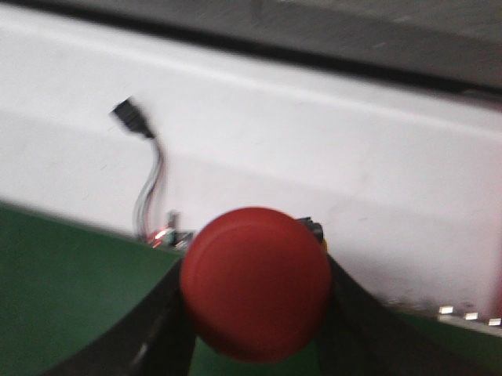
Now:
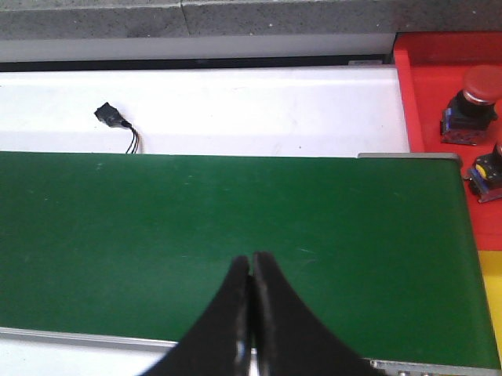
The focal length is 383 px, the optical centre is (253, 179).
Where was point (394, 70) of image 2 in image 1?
out of view
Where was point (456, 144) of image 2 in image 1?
out of view
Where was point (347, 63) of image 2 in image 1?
[460, 92]
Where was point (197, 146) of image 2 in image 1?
[234, 188]
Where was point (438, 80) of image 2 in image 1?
out of view
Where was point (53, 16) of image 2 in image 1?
out of view
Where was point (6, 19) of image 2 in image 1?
out of view
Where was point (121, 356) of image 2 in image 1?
out of view
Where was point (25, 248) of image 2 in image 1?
[11, 349]
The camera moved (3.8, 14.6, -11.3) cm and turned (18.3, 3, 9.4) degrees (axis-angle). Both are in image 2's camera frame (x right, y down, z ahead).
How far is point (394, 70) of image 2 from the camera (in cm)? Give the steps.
In image 1: out of view, so can't triangulate
Depth by eye ≈ 43.4 cm
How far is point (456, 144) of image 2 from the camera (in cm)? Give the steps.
In image 1: out of view, so can't triangulate
Depth by eye ≈ 37.6 cm
